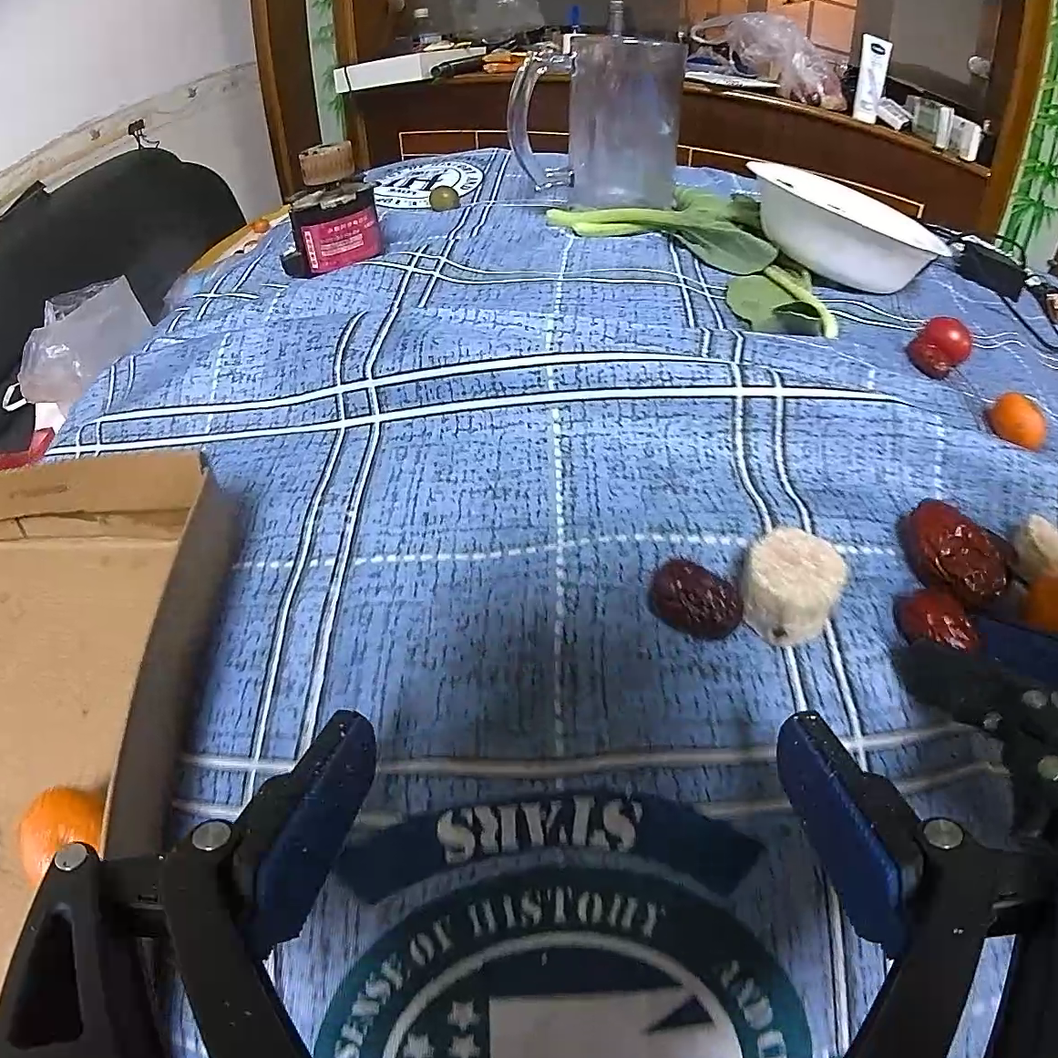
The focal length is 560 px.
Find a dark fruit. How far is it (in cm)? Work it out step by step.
Position in the image: (693, 599)
Edges: (651, 579), (739, 623)
Size in the image = sqrt((739 - 651)^2 + (623 - 579)^2) = 98 px
Physical size: about 2.8 cm
Distance = focal length * physical size / size in the image = 560 * 2.8 / 98 = 16.0 cm
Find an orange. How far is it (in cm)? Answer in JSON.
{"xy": [1017, 417], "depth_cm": 21.1}
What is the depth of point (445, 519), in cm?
18.4
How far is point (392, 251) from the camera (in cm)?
32.5
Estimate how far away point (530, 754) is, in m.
0.137
